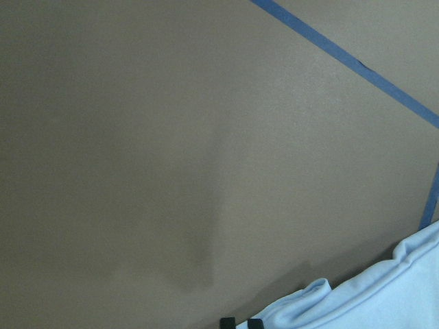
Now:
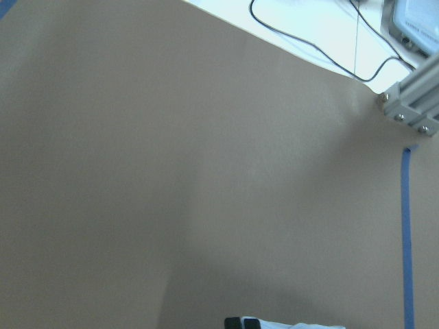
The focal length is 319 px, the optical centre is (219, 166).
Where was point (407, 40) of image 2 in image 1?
out of view
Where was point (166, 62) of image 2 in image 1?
out of view
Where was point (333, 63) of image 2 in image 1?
out of view
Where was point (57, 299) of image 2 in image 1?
out of view
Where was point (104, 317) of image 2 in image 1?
out of view
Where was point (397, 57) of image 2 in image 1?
out of view
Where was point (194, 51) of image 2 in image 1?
out of view
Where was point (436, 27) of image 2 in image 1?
out of view
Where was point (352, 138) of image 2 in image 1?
out of view
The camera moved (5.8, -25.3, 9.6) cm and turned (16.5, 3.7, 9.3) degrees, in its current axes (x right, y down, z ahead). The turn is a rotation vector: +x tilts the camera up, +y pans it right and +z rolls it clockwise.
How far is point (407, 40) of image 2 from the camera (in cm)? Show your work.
Match in image 1: out of view, so can't triangulate
Depth ~ 61.4 cm
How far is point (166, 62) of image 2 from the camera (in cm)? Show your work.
Match in image 1: out of view, so can't triangulate
Depth ~ 29.0 cm
